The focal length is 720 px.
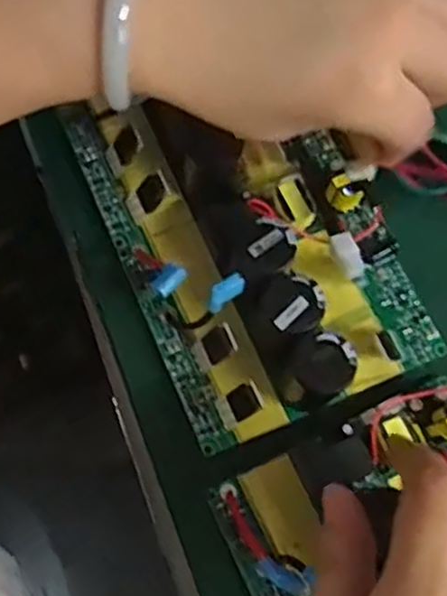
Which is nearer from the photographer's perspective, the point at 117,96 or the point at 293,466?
the point at 117,96

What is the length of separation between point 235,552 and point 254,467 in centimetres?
4.2

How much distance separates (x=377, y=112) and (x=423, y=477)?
0.422ft

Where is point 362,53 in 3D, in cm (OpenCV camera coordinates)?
(4.6, -8.1, 24.4)

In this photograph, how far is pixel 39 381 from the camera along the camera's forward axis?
1.053 meters

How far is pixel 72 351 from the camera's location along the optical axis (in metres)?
1.050

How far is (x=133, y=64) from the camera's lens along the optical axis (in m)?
0.256

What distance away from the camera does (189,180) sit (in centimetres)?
38.5

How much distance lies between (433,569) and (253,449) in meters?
0.142

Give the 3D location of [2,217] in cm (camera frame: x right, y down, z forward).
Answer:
(-20.6, -7.5, 65.8)

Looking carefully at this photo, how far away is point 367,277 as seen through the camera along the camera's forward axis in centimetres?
39.6

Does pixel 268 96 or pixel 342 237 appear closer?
pixel 268 96

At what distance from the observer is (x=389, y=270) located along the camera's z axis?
1.310 feet

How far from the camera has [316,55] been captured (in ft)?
0.804

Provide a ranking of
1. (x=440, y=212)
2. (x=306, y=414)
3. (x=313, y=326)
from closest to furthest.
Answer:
(x=313, y=326), (x=306, y=414), (x=440, y=212)

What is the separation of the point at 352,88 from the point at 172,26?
0.065 m

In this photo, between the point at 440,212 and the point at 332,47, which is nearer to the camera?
the point at 332,47

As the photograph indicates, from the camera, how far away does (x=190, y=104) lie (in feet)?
0.870

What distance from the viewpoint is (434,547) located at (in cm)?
23.9

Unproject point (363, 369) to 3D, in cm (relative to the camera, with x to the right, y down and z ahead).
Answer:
(7.3, 3.8, 38.2)

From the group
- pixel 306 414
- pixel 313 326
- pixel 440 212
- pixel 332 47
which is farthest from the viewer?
pixel 440 212

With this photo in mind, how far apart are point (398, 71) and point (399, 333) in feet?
0.557
